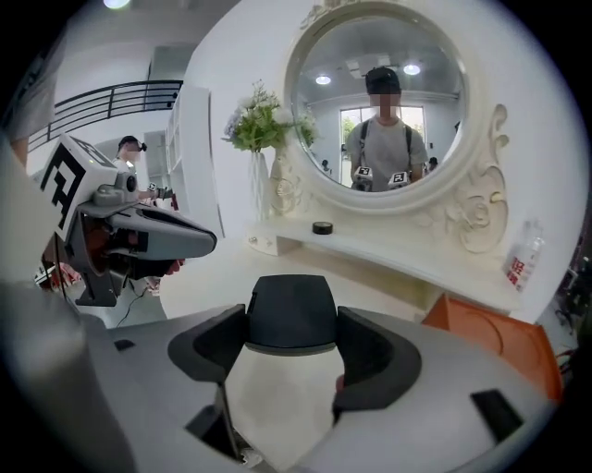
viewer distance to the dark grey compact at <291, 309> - 11 cm
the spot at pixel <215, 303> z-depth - 25 cm
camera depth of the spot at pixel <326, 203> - 37 cm
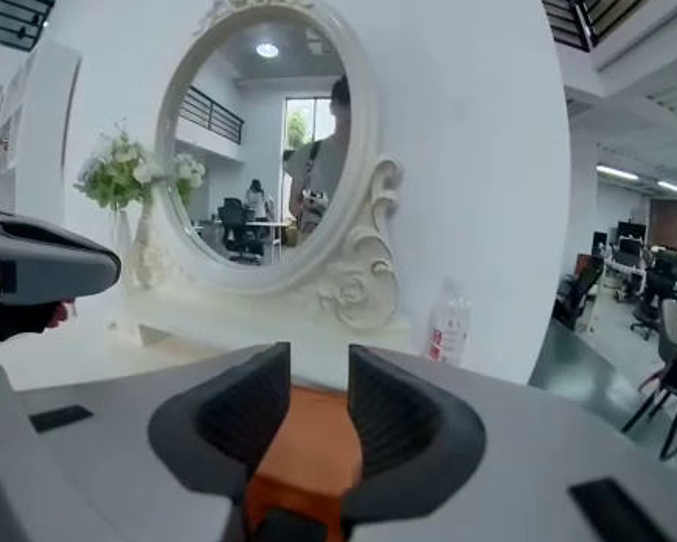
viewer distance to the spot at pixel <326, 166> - 42 cm
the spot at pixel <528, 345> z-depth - 44 cm
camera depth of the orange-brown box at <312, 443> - 25 cm
